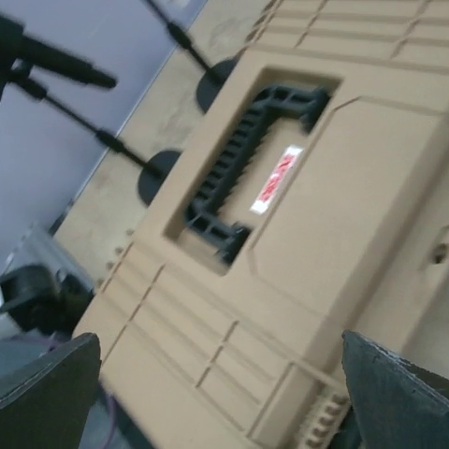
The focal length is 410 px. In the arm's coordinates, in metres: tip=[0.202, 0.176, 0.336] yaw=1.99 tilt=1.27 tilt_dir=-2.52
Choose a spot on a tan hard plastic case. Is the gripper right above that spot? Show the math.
Tan hard plastic case: pixel (425, 65)
Spot straight below the gripper: (328, 340)
Error right in the image ≈ 0.084 m
Error up in the image ≈ 0.147 m
Image right, in the arm's axes = (cos(yaw), sin(yaw)) = (cos(1.99), sin(1.99)) = (-0.407, 0.913)
Image up, in the arm's axes = (-sin(yaw), cos(yaw)) = (-0.913, -0.407)
Move = error right × image right + error up × image up = 0.084 × (-0.407, 0.913) + 0.147 × (-0.913, -0.407) = (-0.168, 0.017) m
Goal = tip + move = (0.202, 0.176) + (-0.168, 0.017) = (0.034, 0.193) m
Distance to move = √((-0.168)² + 0.017²) = 0.169 m
Lined up (within 0.02 m)? 0.169 ≥ 0.02, so no
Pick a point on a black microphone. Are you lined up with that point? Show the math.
Black microphone: pixel (44, 53)
Spot straight below the gripper: (328, 340)
Error right in the image ≈ -0.255 m
Error up in the image ≈ 0.308 m
Image right, in the arm's axes = (cos(yaw), sin(yaw)) = (cos(1.99), sin(1.99)) = (-0.407, 0.913)
Image up, in the arm's axes = (-sin(yaw), cos(yaw)) = (-0.913, -0.407)
Move = error right × image right + error up × image up = -0.255 × (-0.407, 0.913) + 0.308 × (-0.913, -0.407) = (-0.177, -0.358) m
Goal = tip + move = (0.202, 0.176) + (-0.177, -0.358) = (0.025, -0.182) m
Distance to move = √((-0.177)² + (-0.358)²) = 0.399 m
Lined up (within 0.02 m)? 0.399 ≥ 0.02, so no
